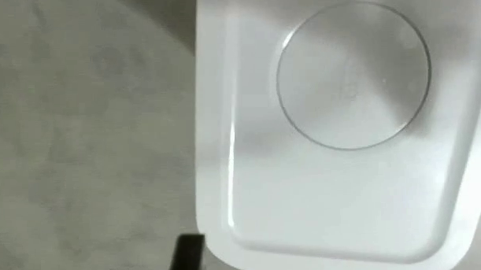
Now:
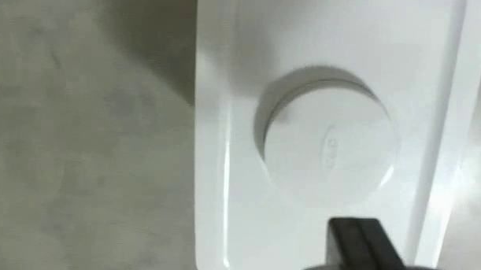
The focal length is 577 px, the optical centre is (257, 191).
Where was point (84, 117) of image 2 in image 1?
[72, 78]
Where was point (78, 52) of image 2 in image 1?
[63, 5]
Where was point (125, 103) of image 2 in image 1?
[115, 63]
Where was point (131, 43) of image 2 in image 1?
out of view
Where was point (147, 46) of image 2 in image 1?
out of view
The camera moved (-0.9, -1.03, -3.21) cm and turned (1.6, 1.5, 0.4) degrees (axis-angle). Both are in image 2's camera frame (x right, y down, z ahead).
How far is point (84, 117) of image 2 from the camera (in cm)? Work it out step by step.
Same point in image 1: (72, 78)
Lens distortion: small
With the camera's turn undone = (72, 78) rotated by (-1.6, -1.5, -0.4) degrees = (55, 95)
Disparity in x = 55 - 84 = -29 px
Pixels from centre = 55 - 257 = -202 px
Depth = (focal length * move right - pixels from centre * move ahead) / disparity = (577 * (-0.9) - (-202) * (-3.21)) / (-29) = (-519.3 - 648.42) / (-29) = -1167.72 / (-29) = 40.3 cm
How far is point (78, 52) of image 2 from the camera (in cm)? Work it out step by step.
Same point in image 1: (63, 5)
Lens distortion: small
With the camera's turn undone = (63, 5) rotated by (-1.6, -1.5, -0.4) degrees = (47, 22)
Disparity in x = 47 - 78 = -31 px
Pixels from centre = 47 - 257 = -210 px
Depth = (focal length * move right - pixels from centre * move ahead) / disparity = (577 * (-0.9) - (-210) * (-3.21)) / (-31) = (-519.3 - 674.1) / (-31) = -1193.4 / (-31) = 38.5 cm
